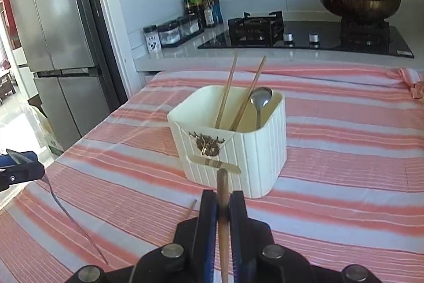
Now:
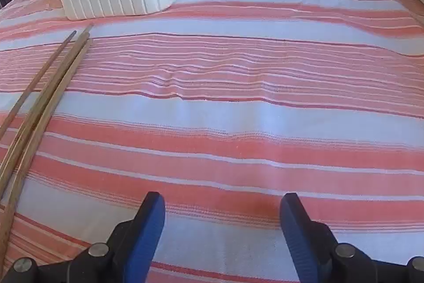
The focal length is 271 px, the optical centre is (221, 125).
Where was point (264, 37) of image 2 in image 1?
[329, 241]
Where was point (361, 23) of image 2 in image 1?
[400, 224]
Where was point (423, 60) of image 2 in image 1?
out of view
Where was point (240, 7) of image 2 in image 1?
[319, 205]
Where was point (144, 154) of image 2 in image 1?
out of view
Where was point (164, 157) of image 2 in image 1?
out of view
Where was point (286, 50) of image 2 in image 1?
[340, 255]
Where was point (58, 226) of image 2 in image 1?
out of view
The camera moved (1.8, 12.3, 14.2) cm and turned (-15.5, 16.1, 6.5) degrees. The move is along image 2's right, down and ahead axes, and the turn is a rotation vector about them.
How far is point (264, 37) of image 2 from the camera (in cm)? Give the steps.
Same point in image 1: (329, 241)
Lens distortion: too large to triangulate
Depth ≈ 22.4 cm
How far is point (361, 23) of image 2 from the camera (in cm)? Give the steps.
Same point in image 1: (400, 224)
Lens distortion: too large to triangulate
Depth ≈ 23.4 cm
